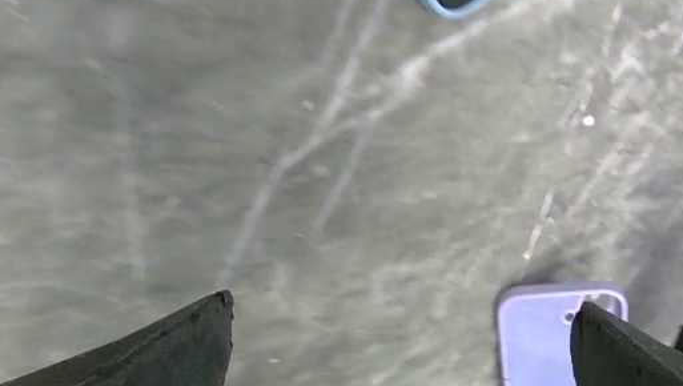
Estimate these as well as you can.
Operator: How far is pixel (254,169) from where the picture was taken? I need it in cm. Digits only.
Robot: 23.5
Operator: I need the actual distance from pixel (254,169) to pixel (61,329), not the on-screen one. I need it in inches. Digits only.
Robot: 3.7
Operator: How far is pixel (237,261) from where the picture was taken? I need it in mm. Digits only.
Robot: 249
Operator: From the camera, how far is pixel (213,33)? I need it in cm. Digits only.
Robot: 20.9
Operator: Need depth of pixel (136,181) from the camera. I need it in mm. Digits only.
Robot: 218
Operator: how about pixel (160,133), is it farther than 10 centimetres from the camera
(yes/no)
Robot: yes
